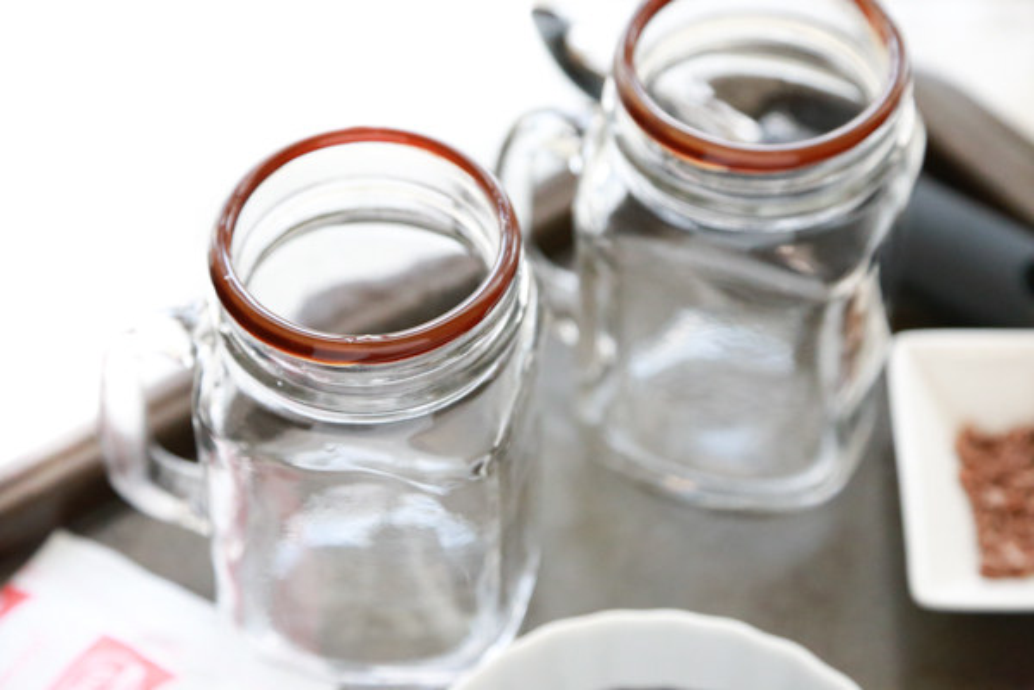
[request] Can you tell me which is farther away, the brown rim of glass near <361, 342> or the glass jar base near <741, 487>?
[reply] the glass jar base
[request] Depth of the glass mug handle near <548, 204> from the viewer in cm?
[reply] about 54.8 cm
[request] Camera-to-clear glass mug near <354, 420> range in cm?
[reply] about 42.8 cm
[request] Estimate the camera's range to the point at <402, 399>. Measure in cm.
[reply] about 42.6 cm
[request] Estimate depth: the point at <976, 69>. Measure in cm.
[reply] about 67.5 cm
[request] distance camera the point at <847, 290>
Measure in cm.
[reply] about 48.1 cm
